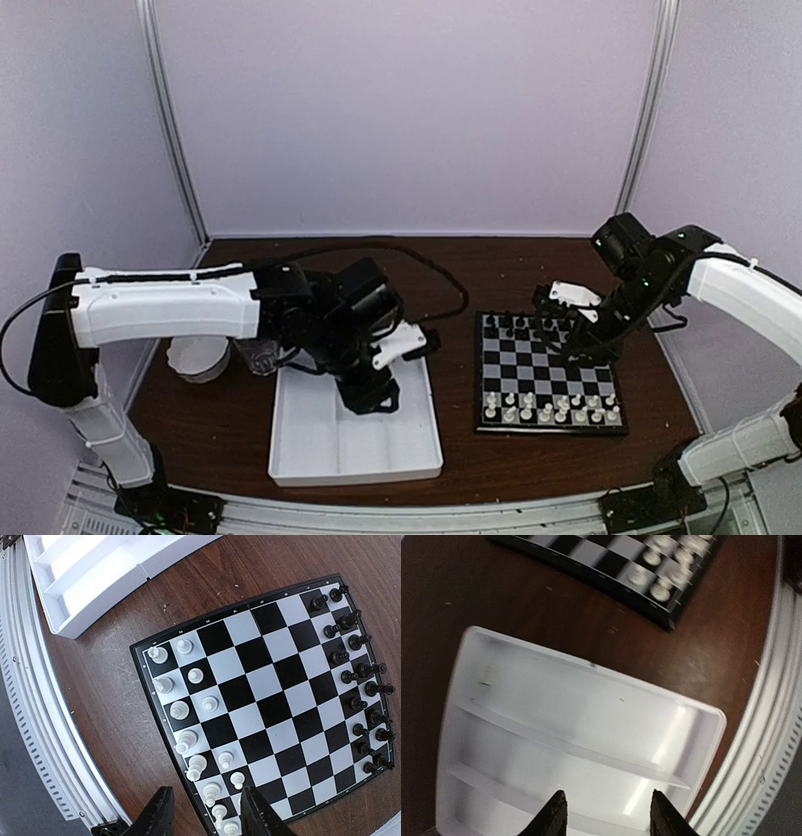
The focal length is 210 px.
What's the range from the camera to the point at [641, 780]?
From the lens, the point at [641, 780] is about 21.4 centimeters away.
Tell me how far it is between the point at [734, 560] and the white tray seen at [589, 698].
The vector from the point at [734, 560] to the white tray seen at [589, 698] has a length of 27.7 centimeters.
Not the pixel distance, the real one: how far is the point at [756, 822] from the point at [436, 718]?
The distance from the point at [756, 822] to the point at [436, 718] is 47.5 centimeters.
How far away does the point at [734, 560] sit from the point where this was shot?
The distance from the camera to the point at [734, 560] is 22.2 centimeters.
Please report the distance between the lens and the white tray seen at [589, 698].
The range from the camera to the white tray seen at [589, 698] is 21.5 centimeters.
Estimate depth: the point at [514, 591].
The point at [514, 591] sits 21.8 centimeters from the camera.
